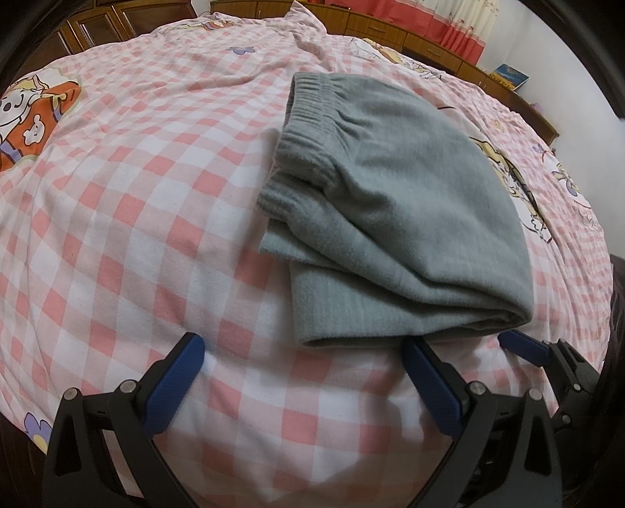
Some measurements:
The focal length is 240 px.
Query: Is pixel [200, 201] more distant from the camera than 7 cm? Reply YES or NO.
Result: YES
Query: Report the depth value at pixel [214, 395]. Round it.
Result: 9 cm
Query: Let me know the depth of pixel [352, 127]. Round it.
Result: 11 cm
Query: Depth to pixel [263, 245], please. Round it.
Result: 9 cm
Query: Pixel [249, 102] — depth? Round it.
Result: 21 cm
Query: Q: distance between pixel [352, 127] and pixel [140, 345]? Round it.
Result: 15 cm
